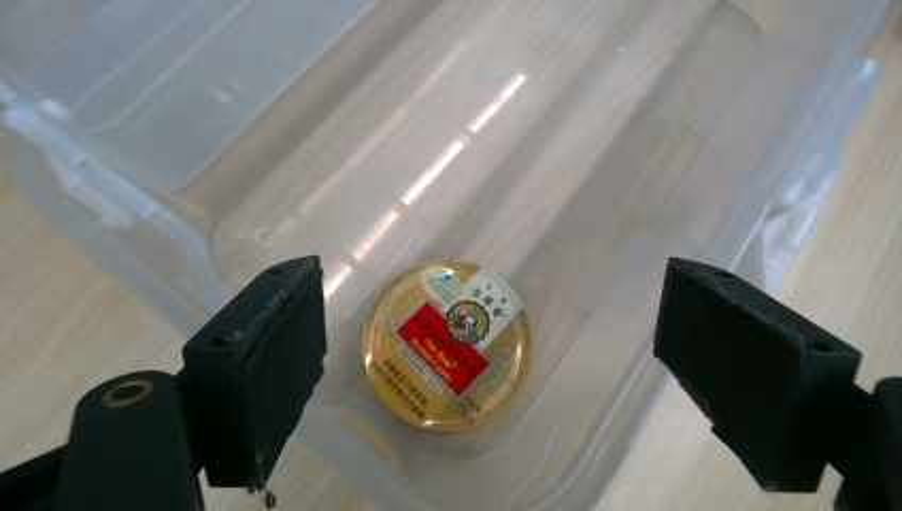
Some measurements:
- Would you mind estimating how wide the round gold candy tin is? A rough figure will do. Don't use digits.
- Seven centimetres.
